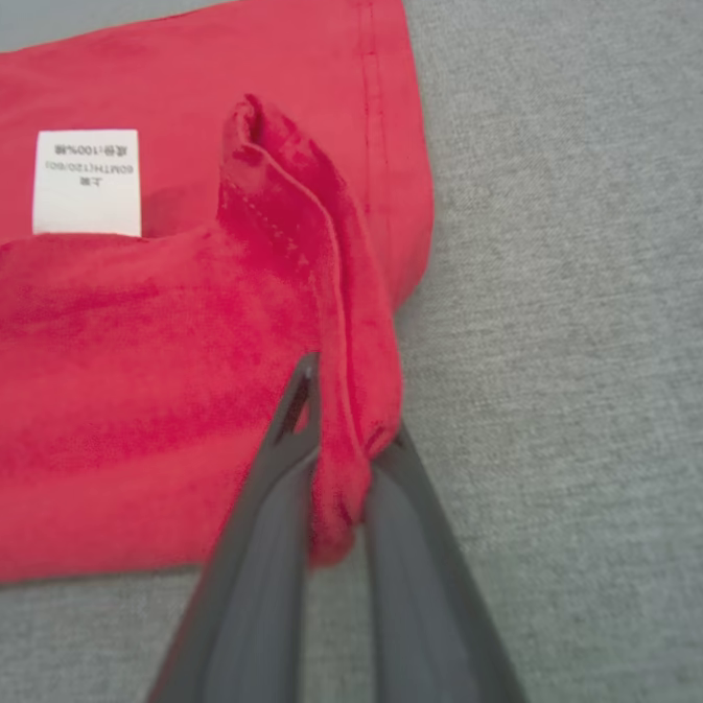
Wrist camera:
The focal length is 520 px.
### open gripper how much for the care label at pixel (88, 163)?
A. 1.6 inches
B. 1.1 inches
B

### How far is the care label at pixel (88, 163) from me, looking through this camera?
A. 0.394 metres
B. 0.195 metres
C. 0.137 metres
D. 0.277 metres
C

